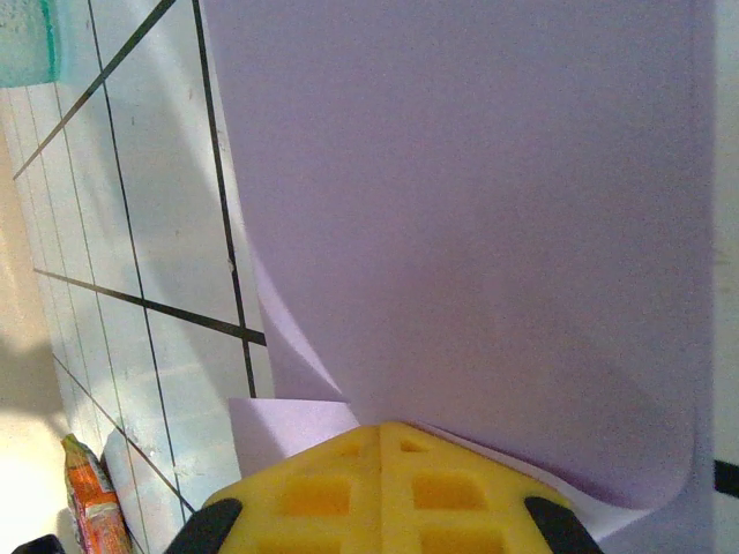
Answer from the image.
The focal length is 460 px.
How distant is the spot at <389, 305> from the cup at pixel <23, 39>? 0.256 metres
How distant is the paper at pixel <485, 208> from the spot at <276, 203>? 0.059 metres
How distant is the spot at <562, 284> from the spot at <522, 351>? 0.012 metres
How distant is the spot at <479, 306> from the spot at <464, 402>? 0.018 metres
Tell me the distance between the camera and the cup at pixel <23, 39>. 0.225 metres
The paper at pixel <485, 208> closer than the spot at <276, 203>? yes
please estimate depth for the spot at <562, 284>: 0.062 metres
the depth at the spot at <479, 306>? 0.073 metres
